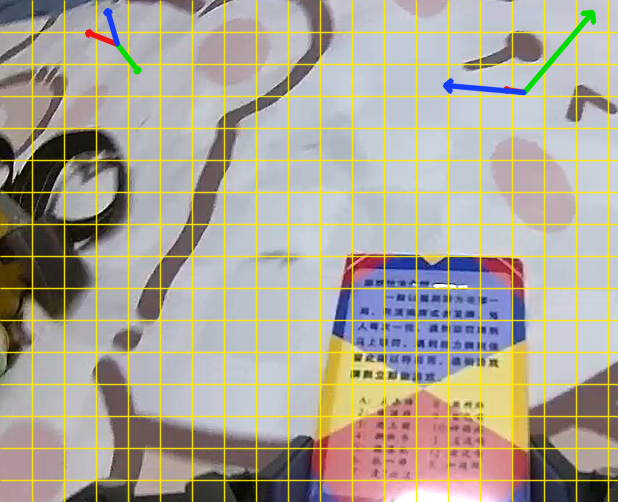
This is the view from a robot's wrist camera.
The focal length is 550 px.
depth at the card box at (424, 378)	130 mm
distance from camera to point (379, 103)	237 mm
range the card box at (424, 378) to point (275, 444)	59 mm
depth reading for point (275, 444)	164 mm
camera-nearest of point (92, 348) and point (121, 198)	point (92, 348)
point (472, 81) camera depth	231 mm
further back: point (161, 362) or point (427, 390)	point (161, 362)
